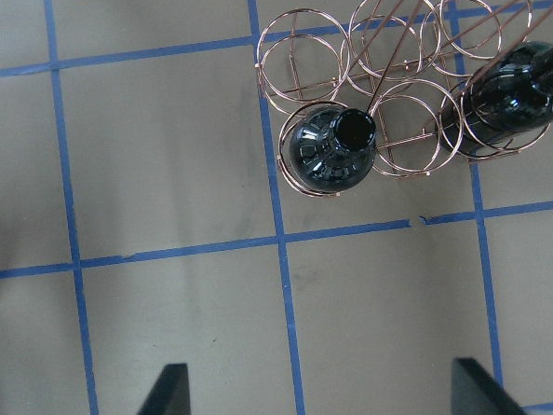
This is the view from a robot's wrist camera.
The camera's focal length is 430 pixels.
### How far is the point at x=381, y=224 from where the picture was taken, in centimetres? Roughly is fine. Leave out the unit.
51

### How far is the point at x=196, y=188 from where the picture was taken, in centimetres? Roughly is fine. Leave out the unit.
52

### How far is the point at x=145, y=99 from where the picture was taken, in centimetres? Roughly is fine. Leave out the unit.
52

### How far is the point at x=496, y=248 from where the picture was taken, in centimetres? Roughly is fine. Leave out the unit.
51

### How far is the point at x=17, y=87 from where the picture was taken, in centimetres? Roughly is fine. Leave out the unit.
52

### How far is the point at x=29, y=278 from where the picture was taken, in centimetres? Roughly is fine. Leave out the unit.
52

